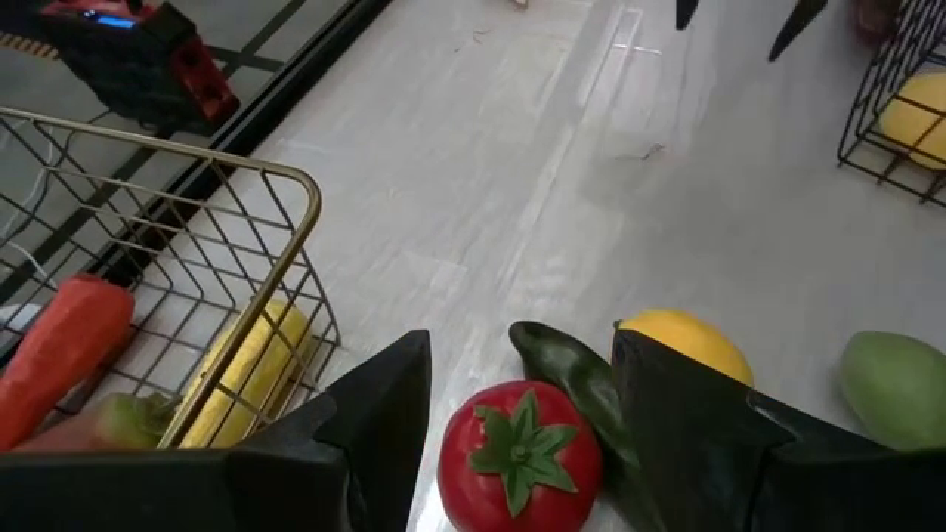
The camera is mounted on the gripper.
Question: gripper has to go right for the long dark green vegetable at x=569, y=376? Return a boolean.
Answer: true

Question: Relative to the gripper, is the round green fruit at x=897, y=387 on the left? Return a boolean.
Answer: false

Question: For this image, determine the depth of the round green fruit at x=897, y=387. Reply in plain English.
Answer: The camera is 21.1 cm from the round green fruit at x=897, y=387.

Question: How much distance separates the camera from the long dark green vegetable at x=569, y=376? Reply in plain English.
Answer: The long dark green vegetable at x=569, y=376 sits about 23.1 cm away.

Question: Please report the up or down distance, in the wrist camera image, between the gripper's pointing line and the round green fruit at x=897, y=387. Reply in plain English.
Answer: Nudge it 6.6 cm down.

